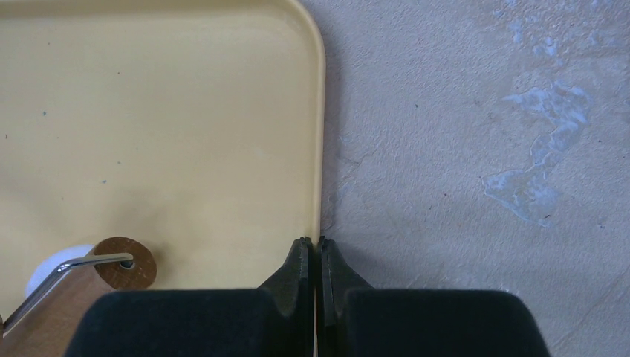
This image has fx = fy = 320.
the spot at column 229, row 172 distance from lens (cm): 15.7
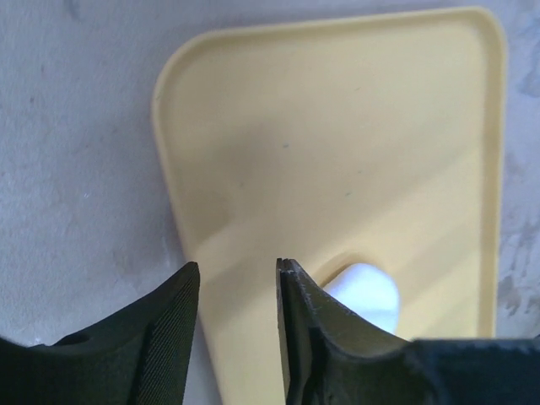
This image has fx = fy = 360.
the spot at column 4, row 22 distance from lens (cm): 12.6
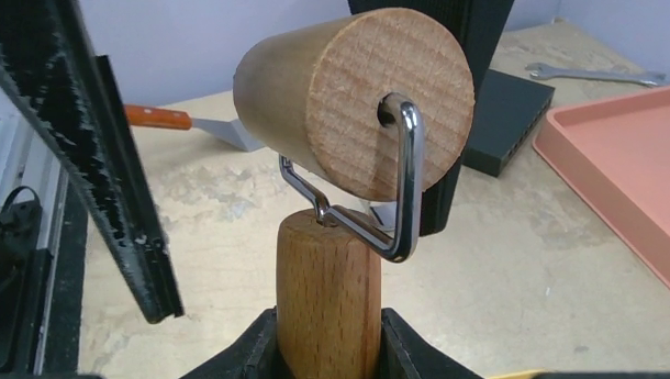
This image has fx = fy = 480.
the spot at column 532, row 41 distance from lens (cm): 70.3
